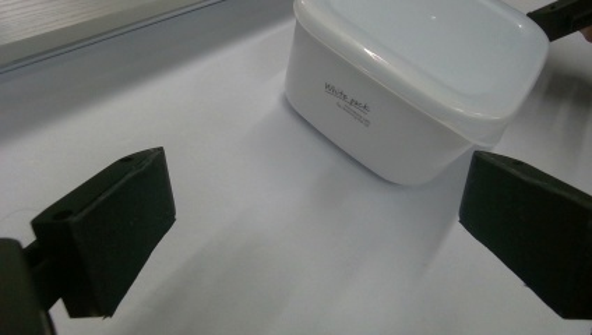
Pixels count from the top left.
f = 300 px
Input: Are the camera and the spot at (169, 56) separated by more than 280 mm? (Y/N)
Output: N
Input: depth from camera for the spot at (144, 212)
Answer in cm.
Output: 7.7 cm
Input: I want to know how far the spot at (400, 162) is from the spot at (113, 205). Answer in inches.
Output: 5.1 in
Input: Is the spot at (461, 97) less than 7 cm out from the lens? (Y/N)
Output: N
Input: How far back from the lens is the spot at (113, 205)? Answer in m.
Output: 0.066 m
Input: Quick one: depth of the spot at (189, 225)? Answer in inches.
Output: 5.3 in
